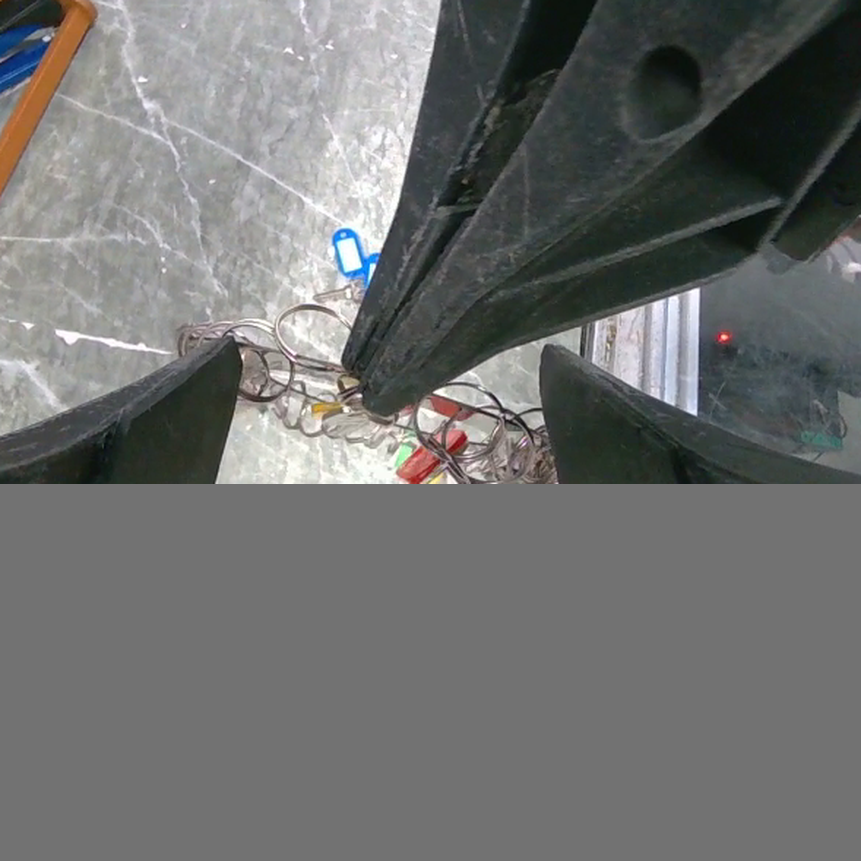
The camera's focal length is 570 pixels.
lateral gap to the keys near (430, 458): right 27 millimetres
